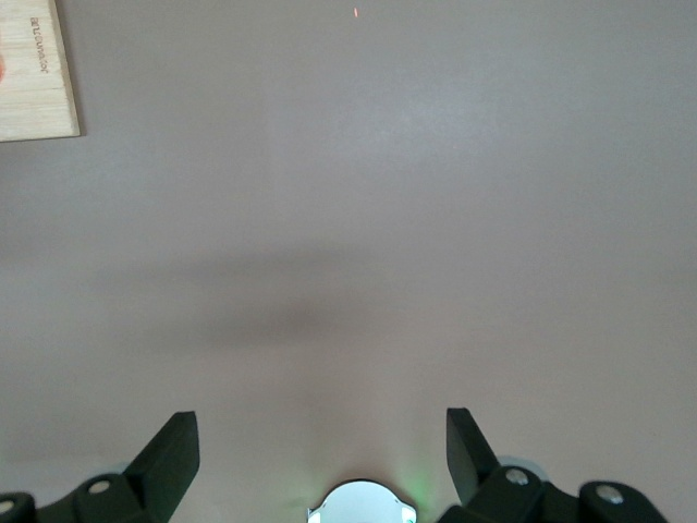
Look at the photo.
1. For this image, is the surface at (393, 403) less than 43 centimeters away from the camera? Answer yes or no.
no
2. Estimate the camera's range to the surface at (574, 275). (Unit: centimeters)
Relative to the camera, the surface at (574, 275) sits at a depth of 65.0 centimeters.
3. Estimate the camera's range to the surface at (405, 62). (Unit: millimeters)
The distance from the camera to the surface at (405, 62) is 590 millimeters.
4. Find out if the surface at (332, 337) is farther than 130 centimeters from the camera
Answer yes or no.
no
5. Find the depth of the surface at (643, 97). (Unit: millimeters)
In this image, the depth of the surface at (643, 97) is roughly 593 millimeters.
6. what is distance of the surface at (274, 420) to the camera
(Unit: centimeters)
From the lens, the surface at (274, 420) is about 71.4 centimeters away.
